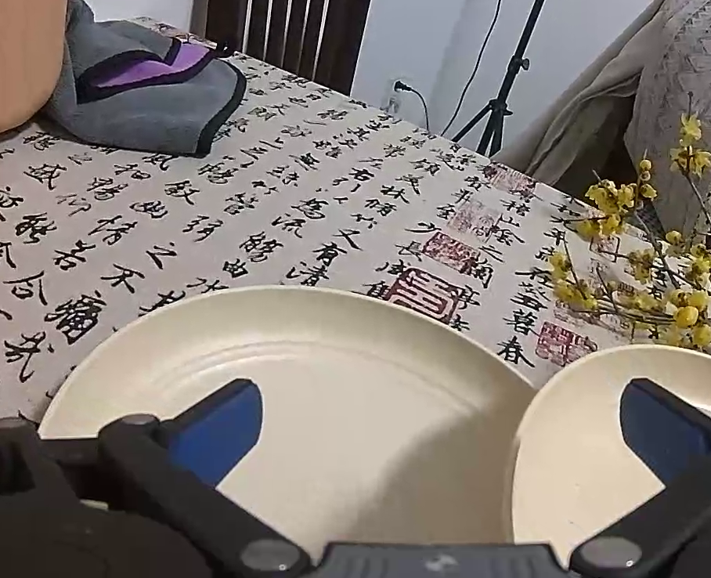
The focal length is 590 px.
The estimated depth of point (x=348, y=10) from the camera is 929 mm.
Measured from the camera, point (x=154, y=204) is 327 mm away.
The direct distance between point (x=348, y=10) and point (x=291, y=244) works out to 749 mm.
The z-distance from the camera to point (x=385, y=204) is 391 mm.
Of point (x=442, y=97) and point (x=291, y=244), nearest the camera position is point (x=291, y=244).
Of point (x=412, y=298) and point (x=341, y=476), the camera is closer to point (x=341, y=476).
